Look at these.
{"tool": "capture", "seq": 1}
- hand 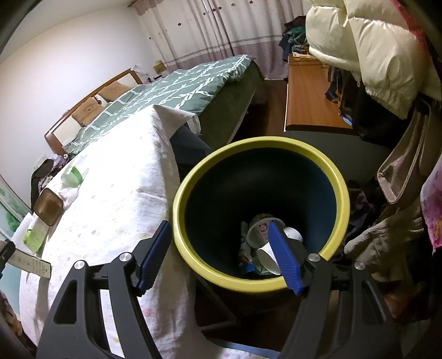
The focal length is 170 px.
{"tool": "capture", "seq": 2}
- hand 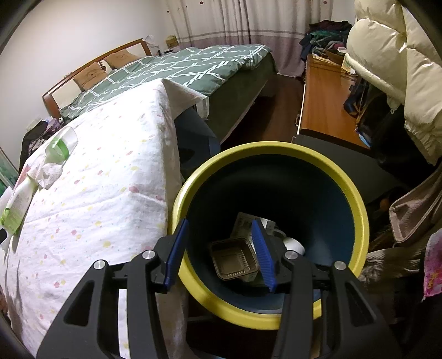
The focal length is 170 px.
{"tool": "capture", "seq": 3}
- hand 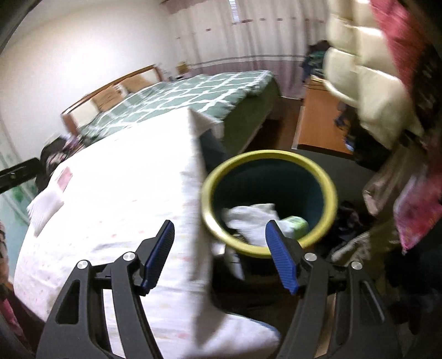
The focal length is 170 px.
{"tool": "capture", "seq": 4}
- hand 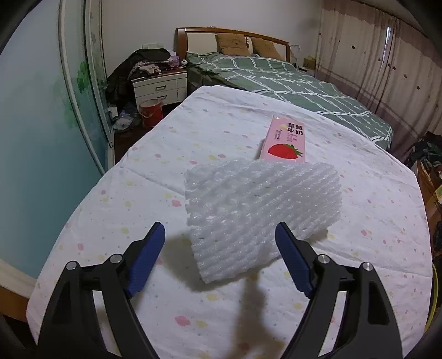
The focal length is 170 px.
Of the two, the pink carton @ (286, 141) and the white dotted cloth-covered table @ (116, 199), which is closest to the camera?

the white dotted cloth-covered table

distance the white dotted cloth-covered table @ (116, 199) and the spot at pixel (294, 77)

206.3 cm

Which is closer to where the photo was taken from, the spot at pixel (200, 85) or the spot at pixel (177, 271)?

the spot at pixel (177, 271)

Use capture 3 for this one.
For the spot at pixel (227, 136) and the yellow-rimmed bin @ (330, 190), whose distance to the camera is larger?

the spot at pixel (227, 136)

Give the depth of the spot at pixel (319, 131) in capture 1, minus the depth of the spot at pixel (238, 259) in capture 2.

18.5 cm

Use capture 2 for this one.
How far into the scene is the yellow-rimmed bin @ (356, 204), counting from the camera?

15.5 cm

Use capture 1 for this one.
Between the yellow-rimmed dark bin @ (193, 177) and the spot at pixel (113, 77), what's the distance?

303.8 cm

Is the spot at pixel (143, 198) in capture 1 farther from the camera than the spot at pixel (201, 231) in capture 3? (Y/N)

N

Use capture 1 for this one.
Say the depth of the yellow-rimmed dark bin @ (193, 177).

26.2 cm

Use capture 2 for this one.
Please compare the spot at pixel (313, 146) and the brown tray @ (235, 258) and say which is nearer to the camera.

the brown tray @ (235, 258)

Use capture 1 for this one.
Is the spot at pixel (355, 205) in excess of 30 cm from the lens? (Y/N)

Y

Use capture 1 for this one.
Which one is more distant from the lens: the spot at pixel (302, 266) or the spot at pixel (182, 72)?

the spot at pixel (182, 72)

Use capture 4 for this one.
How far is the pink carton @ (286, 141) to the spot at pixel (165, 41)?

215.6 cm

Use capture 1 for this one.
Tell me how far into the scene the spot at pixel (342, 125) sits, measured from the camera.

40.8 cm

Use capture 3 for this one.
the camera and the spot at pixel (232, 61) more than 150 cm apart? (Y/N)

Y

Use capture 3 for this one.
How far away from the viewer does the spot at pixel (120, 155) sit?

39.2 cm

